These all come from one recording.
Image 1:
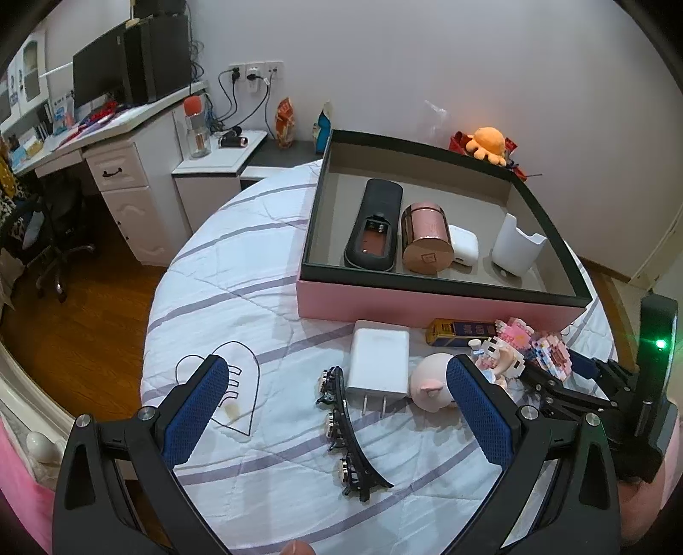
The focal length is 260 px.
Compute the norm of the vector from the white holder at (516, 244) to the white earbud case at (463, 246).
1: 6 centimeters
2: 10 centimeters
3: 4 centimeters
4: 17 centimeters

1

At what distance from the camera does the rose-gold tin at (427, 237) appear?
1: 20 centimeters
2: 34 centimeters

1

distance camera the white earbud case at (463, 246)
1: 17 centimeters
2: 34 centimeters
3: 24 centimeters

3

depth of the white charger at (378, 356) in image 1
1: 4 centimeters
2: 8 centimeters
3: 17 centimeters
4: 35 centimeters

3

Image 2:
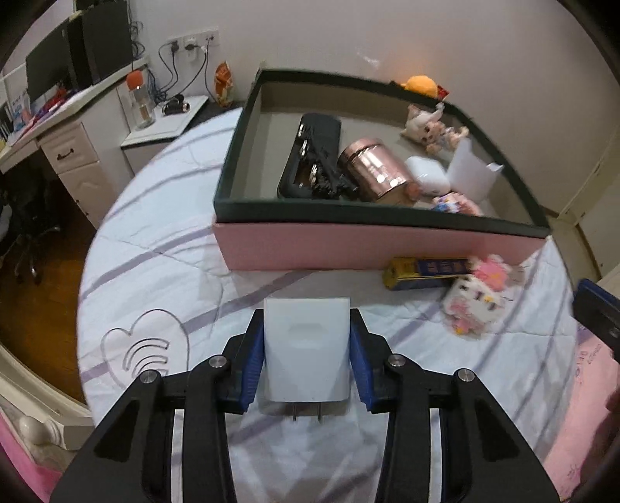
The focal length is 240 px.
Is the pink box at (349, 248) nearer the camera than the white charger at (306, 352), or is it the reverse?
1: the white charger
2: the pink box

1

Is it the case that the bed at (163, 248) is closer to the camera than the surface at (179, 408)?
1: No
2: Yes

1

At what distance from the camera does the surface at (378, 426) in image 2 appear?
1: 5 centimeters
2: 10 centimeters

2

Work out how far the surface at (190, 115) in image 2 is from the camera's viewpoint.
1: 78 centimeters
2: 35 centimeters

1

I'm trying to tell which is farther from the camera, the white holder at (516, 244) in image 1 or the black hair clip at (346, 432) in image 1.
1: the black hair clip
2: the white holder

2

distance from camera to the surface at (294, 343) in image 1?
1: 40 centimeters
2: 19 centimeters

2

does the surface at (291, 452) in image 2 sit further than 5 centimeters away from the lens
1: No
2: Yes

2

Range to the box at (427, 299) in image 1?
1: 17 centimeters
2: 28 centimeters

1

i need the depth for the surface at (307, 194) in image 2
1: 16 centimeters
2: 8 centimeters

1

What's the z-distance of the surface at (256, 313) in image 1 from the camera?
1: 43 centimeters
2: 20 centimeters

2

